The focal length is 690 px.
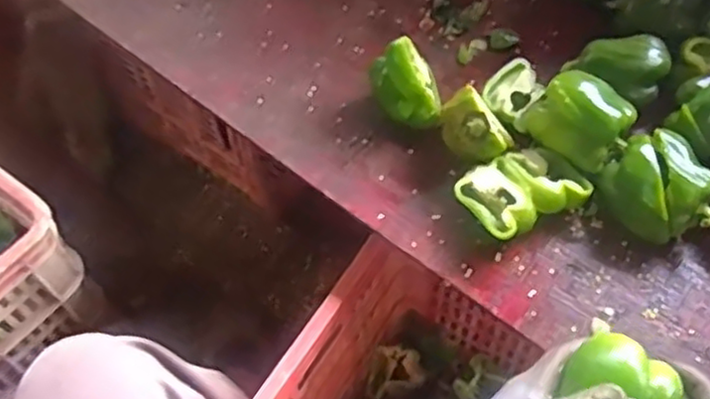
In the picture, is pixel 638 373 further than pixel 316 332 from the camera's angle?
No

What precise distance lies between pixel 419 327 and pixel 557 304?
1.142 feet

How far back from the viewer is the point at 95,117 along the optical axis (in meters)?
1.106

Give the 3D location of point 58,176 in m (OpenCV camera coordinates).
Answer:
(-0.446, -0.032, 1.124)

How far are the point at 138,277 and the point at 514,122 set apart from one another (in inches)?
24.61

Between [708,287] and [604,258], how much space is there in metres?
0.097

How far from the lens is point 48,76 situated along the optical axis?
1072 mm

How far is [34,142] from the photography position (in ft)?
3.639

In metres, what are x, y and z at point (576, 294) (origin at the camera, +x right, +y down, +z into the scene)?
(0.200, 0.085, 0.597)

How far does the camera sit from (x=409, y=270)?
82.5cm

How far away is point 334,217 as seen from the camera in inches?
40.19

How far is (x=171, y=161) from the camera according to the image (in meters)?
1.121

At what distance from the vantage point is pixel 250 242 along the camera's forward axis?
102.9 centimetres

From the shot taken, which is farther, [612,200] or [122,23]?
[122,23]

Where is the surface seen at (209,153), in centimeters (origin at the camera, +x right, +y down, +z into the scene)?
(-20.6, -6.4, 104.6)

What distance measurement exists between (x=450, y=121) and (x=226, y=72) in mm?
249

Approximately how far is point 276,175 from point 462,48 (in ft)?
1.330

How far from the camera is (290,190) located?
1.056 meters

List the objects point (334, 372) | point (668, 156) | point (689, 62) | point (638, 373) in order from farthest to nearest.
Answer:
point (334, 372), point (689, 62), point (668, 156), point (638, 373)

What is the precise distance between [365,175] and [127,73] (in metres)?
0.546

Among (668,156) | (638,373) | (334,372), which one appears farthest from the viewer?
(334,372)

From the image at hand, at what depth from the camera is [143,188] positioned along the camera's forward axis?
3.684 feet

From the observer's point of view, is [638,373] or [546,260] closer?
[638,373]
